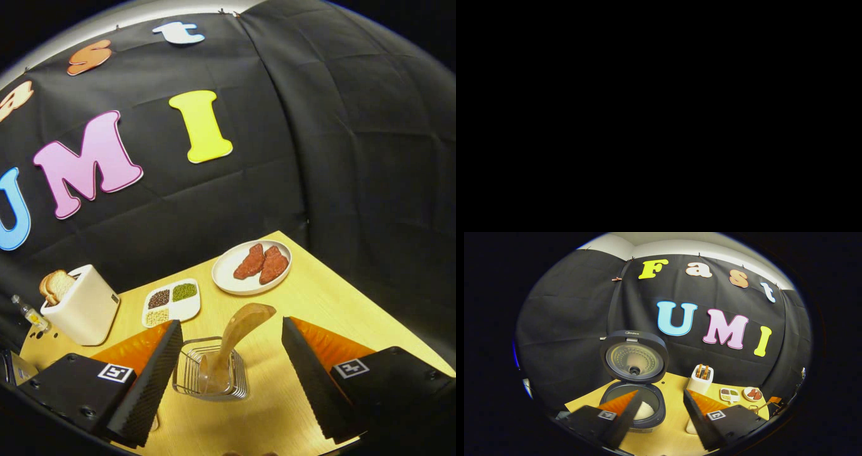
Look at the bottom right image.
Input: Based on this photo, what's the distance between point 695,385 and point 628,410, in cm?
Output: 48.3cm.
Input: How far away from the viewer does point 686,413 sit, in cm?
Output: 38.3cm.
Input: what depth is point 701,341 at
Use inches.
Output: 29.3in.
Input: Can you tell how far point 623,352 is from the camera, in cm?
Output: 30.0cm.
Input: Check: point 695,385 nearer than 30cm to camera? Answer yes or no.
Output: No.
